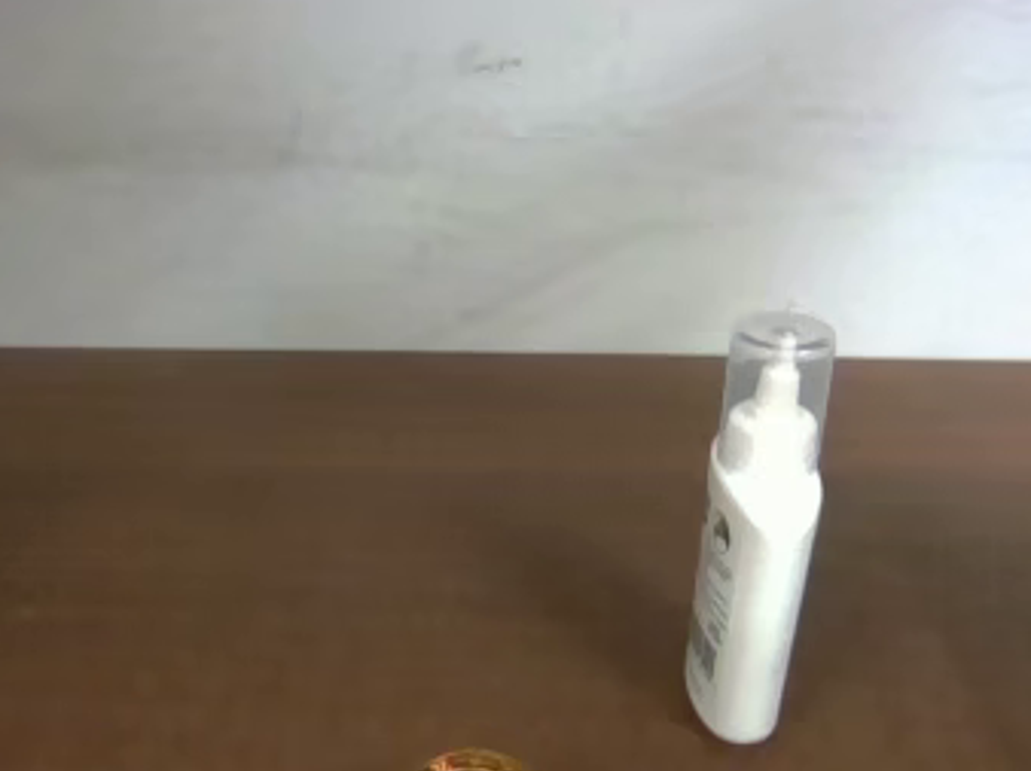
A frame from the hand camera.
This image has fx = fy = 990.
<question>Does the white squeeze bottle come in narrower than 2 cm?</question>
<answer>no</answer>
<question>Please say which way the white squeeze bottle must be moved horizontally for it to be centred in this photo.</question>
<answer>left</answer>
